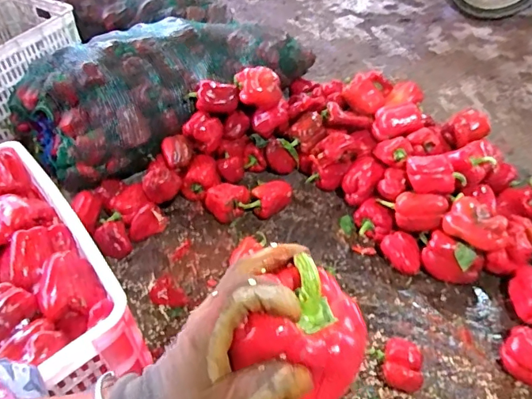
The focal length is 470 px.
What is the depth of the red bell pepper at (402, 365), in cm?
80.1
